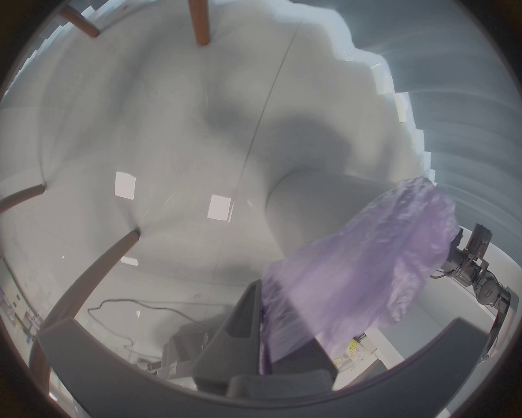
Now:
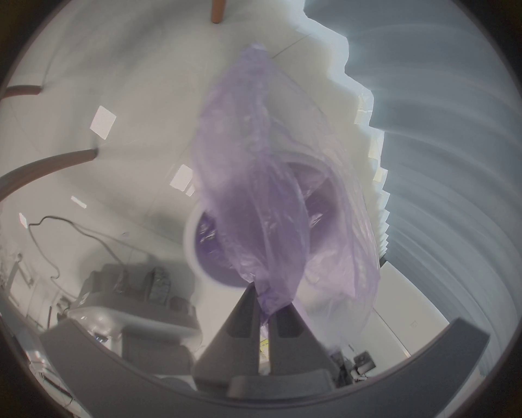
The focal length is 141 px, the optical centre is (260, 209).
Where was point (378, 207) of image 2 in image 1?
[424, 168]
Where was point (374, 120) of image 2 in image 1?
[396, 84]
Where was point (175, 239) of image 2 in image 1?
[250, 282]
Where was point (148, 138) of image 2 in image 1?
[188, 197]
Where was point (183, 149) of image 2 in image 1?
[233, 194]
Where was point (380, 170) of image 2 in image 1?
[415, 132]
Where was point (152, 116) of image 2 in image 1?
[183, 172]
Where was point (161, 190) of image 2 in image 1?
[223, 244]
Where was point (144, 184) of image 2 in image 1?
[203, 245]
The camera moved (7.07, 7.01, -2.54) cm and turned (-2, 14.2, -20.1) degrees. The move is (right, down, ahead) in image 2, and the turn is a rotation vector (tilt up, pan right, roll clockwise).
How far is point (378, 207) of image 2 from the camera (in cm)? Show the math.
Match in image 1: (424, 168)
Lens distortion: too large to triangulate
Depth by eye ≈ 75.8 cm
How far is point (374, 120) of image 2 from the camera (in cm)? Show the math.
Match in image 1: (396, 84)
Lens distortion: too large to triangulate
Depth by eye ≈ 36.6 cm
